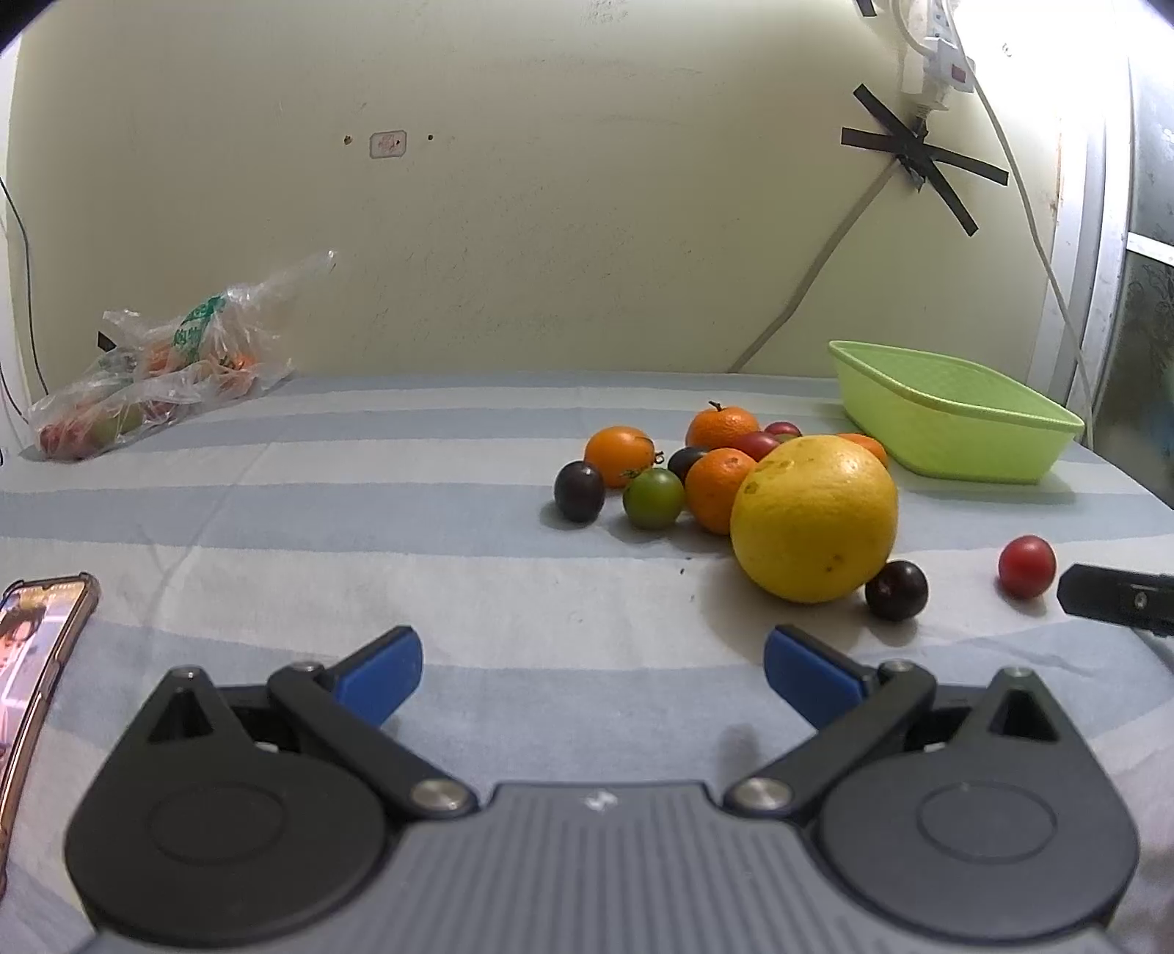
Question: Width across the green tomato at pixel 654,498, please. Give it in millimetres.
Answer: It's about 26 mm across.

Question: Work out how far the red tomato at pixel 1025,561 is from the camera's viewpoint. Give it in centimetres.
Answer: Somewhere near 19 cm.

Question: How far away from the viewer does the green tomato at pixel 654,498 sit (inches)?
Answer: Looks like 9 in.

